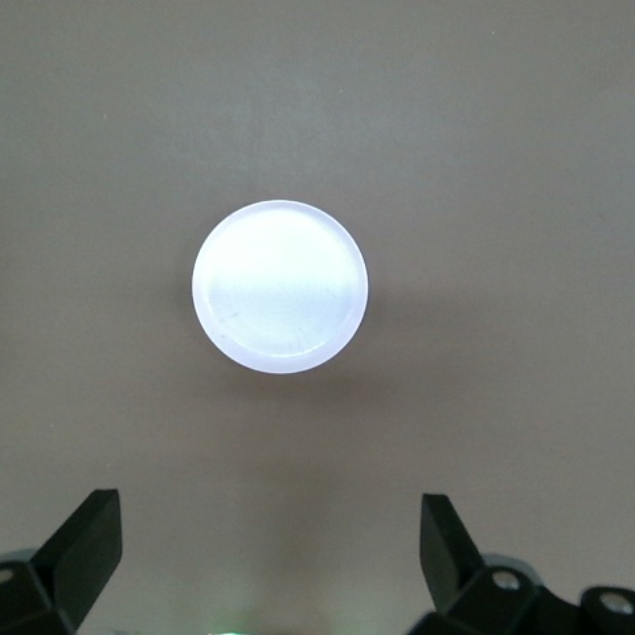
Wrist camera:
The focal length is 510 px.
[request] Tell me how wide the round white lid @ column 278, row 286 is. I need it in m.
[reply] The round white lid @ column 278, row 286: about 0.184 m.
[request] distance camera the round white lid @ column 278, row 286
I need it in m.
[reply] Somewhere near 0.551 m.
